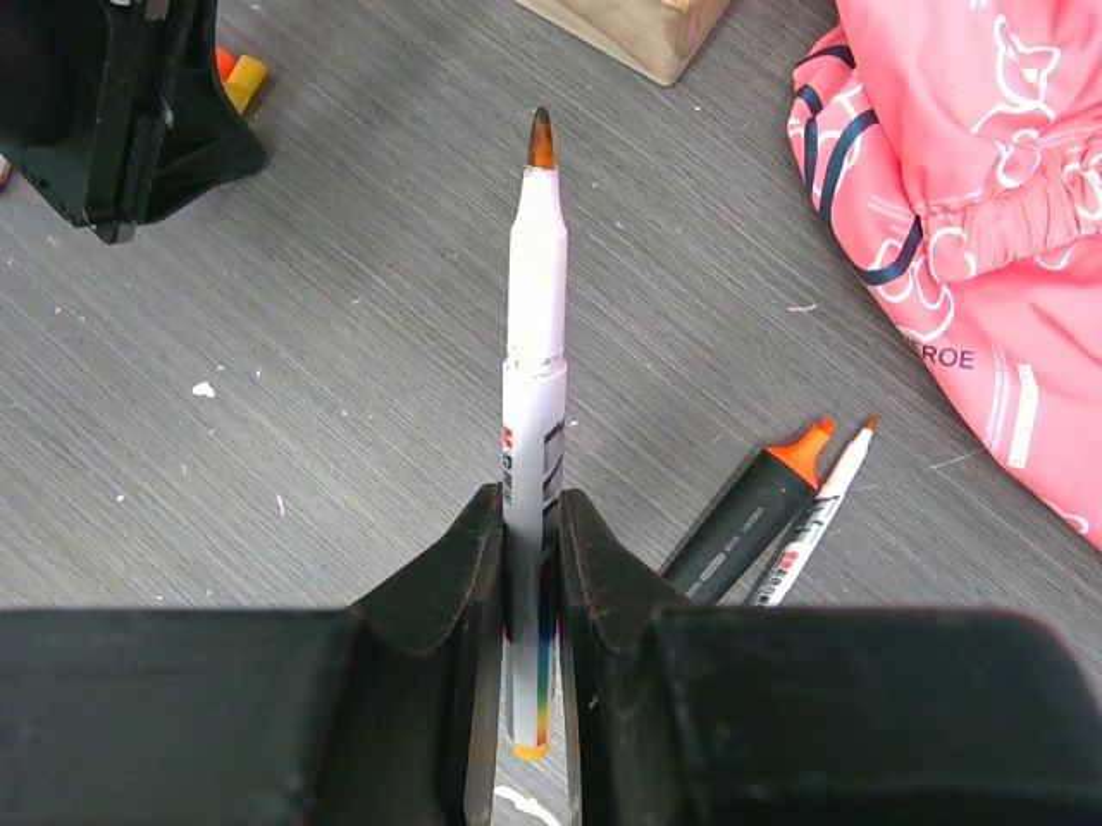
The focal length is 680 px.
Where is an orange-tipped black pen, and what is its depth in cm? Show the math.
Position in the image: (775, 489)
Endpoints: (733, 485), (782, 531)
Size in pixels = sqrt((782 - 733)^2 + (531 - 485)^2) = 67 px
Physical size ≈ 2.7 cm
Depth = focal length * physical size / size in pixels = 680 * 2.7 / 67 = 27.4 cm
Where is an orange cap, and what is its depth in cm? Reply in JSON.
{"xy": [798, 455], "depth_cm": 27.8}
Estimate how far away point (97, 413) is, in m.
0.312
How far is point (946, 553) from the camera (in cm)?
28.4
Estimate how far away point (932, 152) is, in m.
0.240
